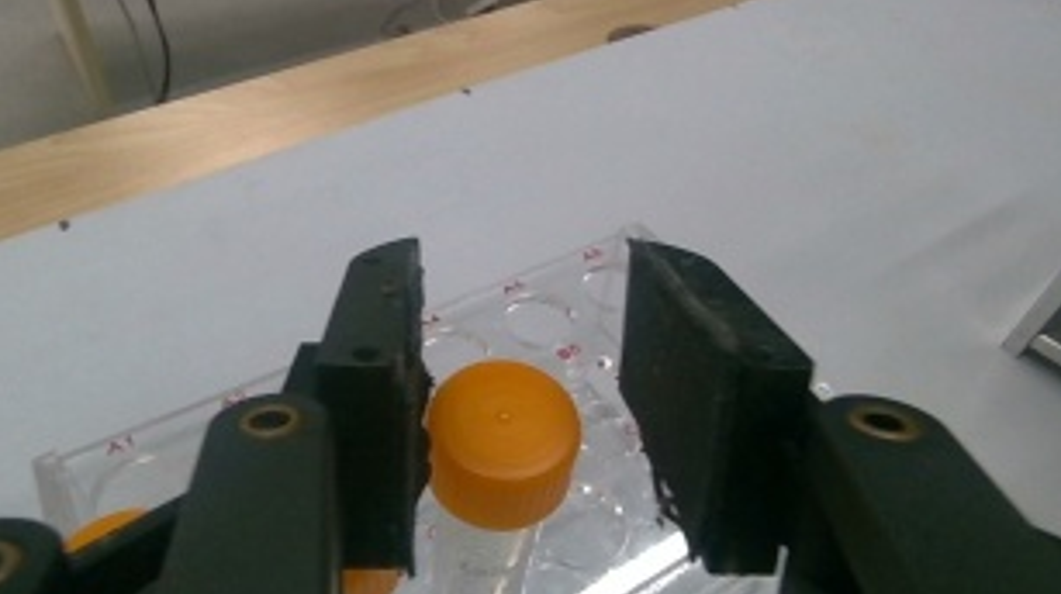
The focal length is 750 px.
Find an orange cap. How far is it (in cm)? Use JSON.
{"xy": [502, 409], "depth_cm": 8.6}
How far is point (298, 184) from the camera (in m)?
0.33
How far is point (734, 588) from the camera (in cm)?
20.8
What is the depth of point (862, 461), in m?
0.07
